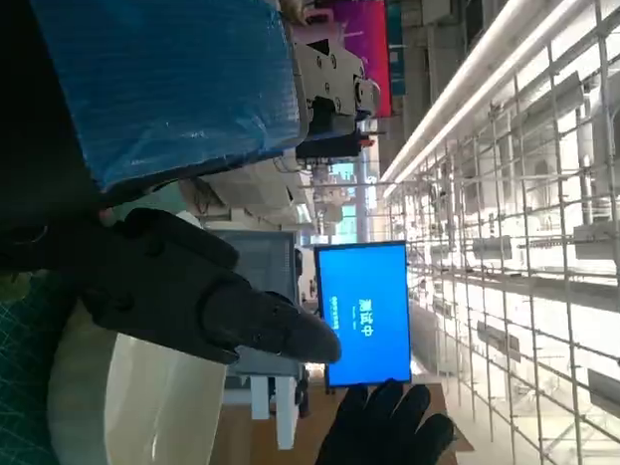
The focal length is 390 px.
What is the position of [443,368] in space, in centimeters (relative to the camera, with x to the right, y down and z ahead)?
(164.3, 167.9, 475.8)

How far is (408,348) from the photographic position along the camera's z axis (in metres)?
1.48

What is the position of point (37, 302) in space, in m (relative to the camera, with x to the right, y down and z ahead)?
(-0.164, 0.042, 0.233)

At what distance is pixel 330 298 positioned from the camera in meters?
1.51

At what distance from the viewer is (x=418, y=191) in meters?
4.94

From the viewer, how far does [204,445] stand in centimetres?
38.3

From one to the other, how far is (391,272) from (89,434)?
1372mm

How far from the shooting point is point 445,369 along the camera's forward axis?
187.18 inches

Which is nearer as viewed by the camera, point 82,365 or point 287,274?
point 82,365

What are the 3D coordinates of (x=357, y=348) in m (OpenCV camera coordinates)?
(0.182, 0.440, 1.480)

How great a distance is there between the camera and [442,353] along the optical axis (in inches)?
189.17

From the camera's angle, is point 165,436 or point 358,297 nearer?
point 165,436

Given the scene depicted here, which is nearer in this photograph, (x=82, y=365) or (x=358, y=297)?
(x=82, y=365)

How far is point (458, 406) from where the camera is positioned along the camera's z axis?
14.957 feet

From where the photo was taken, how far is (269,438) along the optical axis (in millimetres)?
3228

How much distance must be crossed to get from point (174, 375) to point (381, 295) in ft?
3.83

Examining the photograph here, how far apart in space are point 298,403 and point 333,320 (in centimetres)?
35.9

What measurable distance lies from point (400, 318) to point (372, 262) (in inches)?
9.34

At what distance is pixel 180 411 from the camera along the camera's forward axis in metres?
0.40

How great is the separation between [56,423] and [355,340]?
134.5cm

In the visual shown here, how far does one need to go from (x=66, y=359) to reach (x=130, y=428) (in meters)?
0.13

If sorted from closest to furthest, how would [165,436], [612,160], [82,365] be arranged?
1. [82,365]
2. [165,436]
3. [612,160]

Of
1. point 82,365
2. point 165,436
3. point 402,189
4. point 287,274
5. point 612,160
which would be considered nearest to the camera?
point 82,365
